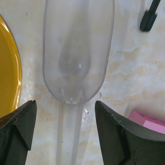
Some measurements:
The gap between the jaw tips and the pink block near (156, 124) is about 10.7 centimetres.
